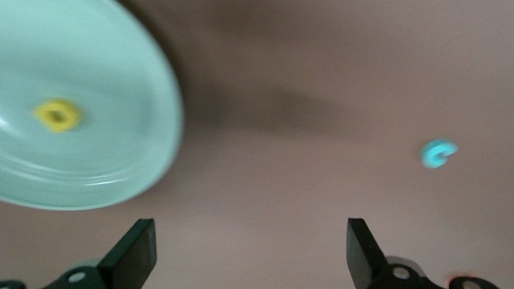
If the gripper were to line up with the green plate at pixel (93, 112), would it shift left or right?
Answer: Pretty sure it's left.
Along the approach direction, how far is the green plate at pixel (93, 112) past the fingertips?
Answer: Looks like 9.0 cm.
